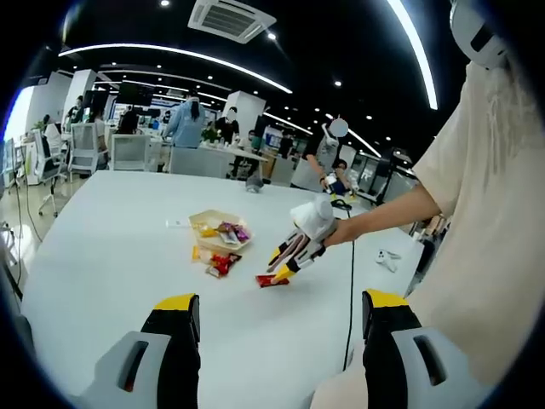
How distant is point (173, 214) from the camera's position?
563 mm

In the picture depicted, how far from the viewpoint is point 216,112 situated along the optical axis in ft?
17.289

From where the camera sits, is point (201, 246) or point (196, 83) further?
point (196, 83)

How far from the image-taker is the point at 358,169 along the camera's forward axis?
5277 millimetres

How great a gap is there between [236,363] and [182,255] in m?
0.297

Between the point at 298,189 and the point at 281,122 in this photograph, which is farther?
the point at 281,122

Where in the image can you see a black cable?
[352,281]

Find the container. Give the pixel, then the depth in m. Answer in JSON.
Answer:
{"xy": [224, 246], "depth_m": 0.494}

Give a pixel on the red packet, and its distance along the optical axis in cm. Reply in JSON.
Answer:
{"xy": [266, 279], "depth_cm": 42.0}

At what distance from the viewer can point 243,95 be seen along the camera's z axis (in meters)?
4.652

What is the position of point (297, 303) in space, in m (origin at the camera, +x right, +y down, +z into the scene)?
(0.048, 0.220, 0.386)

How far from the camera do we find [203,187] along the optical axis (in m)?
0.898

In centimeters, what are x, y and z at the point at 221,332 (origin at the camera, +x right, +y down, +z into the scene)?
(-9.9, 21.7, 25.7)

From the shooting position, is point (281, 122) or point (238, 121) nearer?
point (238, 121)

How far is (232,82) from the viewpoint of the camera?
435.7 centimetres

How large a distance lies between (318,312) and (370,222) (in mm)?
238

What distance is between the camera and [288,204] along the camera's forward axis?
1100 mm

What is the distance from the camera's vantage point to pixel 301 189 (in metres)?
1.655

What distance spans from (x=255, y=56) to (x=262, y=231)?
396.9 centimetres

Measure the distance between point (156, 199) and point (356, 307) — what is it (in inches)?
31.17
